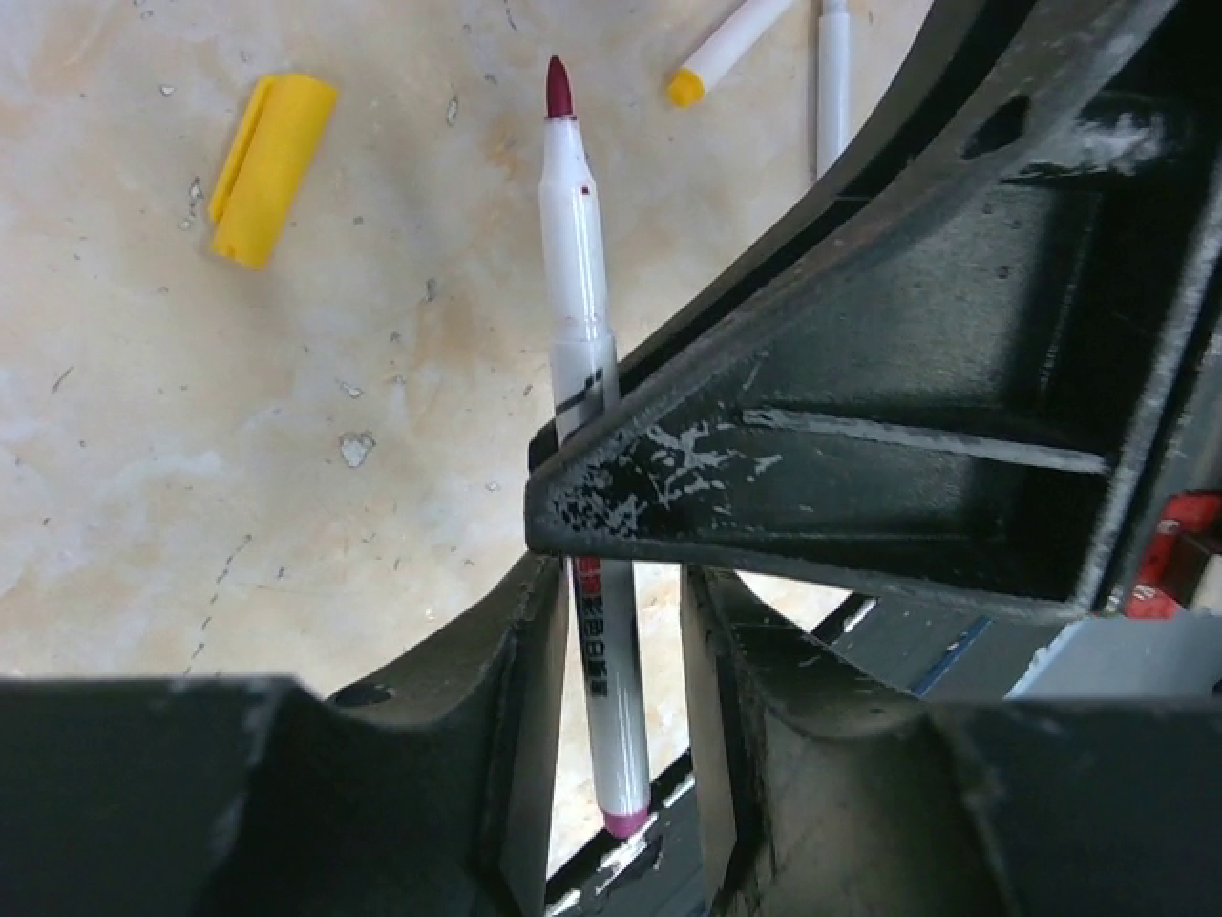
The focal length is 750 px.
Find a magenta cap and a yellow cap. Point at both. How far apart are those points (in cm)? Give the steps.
Magenta cap: pixel (621, 826), depth ~ 13.9 cm
Yellow cap: pixel (291, 106), depth ~ 15.3 cm
Offset across the image ~ 15.7 cm
Depth offset = 15.3 - 13.9 = 1.4 cm
Straight-line distance = sqrt(offset across the image**2 + depth offset**2) = sqrt(15.7**2 + 1.4**2) = 15.8 cm
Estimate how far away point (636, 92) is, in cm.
20.1
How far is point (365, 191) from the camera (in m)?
0.17
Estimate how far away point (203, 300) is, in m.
0.16
